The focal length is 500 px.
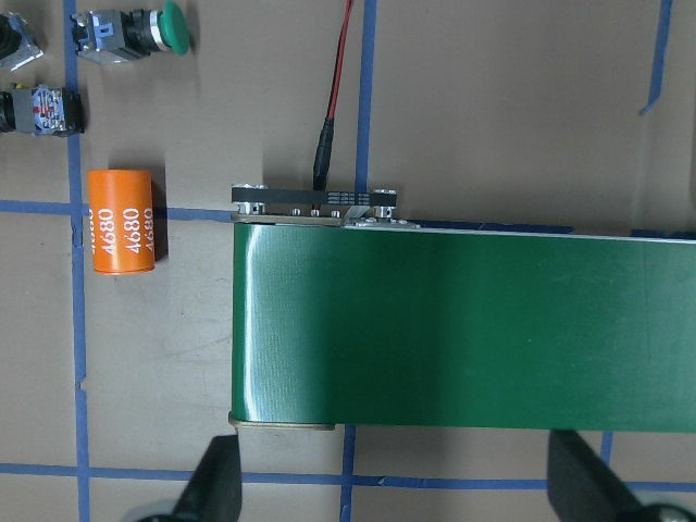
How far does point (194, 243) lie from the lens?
0.432 metres

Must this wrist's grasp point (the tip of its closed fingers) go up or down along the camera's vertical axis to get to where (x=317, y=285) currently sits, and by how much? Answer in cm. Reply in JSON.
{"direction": "up", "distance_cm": 4.1}

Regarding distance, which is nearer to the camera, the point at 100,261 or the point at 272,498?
the point at 100,261

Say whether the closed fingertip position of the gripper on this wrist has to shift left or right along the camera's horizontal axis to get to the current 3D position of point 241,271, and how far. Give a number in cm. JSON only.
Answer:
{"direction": "left", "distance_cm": 9.1}

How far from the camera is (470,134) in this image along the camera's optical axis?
1.393 feet

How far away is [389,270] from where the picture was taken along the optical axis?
0.366 m

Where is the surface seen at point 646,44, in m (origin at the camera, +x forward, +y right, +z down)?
(0.419, 0.247, -0.183)

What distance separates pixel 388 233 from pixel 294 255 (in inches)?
2.75

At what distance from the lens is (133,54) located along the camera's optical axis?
395 mm

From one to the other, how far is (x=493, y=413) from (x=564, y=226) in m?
0.175

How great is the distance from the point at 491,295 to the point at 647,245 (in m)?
0.122

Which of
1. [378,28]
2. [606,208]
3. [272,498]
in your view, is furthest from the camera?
[272,498]

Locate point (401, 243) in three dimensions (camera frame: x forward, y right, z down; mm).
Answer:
(364, 37, -14)

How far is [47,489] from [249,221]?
331 millimetres

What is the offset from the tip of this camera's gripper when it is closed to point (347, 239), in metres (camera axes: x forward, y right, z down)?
(0.202, -0.015, -0.074)

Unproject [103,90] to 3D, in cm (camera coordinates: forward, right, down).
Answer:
(41.3, -20.3, -14.1)

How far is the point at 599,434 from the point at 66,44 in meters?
0.576

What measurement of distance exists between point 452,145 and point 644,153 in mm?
166

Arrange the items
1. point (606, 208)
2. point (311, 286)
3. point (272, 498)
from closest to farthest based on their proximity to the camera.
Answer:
point (311, 286) → point (606, 208) → point (272, 498)

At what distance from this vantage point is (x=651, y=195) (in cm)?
43.7

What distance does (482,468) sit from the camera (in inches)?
18.54

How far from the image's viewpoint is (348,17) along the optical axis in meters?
0.407

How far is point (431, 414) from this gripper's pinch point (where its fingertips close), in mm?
233

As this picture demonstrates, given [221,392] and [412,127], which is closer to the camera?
[412,127]

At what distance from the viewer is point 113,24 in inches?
14.72

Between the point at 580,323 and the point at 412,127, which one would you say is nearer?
the point at 580,323

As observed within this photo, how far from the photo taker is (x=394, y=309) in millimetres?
370
